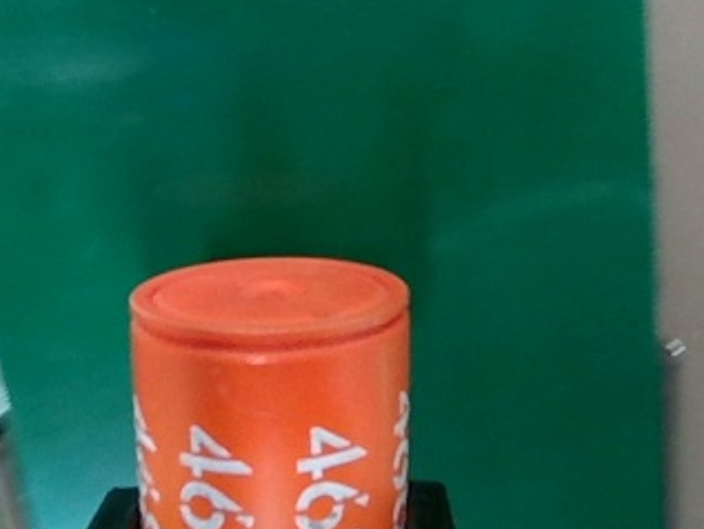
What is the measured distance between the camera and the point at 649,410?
20.7 centimetres

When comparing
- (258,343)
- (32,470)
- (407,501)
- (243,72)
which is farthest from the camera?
(32,470)

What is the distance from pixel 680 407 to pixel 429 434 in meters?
0.108

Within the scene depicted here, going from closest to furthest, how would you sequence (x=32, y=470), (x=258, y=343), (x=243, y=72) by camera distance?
(x=258, y=343)
(x=243, y=72)
(x=32, y=470)

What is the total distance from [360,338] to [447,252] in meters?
0.065

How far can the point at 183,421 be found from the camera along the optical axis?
0.128 m

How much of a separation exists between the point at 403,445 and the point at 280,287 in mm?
32

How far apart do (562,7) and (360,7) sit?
0.138 ft

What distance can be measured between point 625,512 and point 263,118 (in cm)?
13.1

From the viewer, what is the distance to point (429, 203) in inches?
7.33

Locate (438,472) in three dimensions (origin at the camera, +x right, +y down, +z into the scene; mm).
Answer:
(20, 49, 208)

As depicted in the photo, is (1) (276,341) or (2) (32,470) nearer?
(1) (276,341)

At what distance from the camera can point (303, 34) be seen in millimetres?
172

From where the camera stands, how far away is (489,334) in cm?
19.7

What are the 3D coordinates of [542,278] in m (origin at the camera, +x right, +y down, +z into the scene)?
(0.043, 0.003, 0.194)

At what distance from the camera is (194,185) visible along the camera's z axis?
179 mm

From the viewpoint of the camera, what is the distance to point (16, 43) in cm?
16.6

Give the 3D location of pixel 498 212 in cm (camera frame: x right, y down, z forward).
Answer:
(3.2, -1.2, 18.8)

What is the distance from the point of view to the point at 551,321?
0.649 ft

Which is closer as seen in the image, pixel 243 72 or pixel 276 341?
pixel 276 341

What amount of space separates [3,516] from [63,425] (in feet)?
0.112

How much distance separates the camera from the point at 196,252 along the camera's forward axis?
18.4cm
